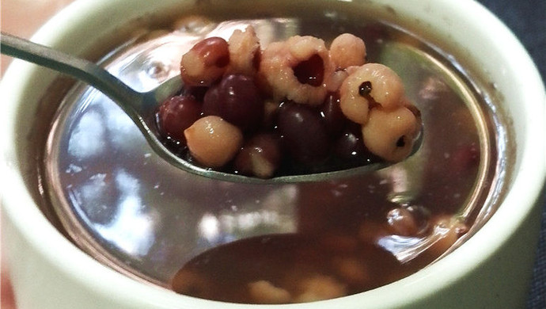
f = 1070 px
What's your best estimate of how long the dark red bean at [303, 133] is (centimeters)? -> 1.1
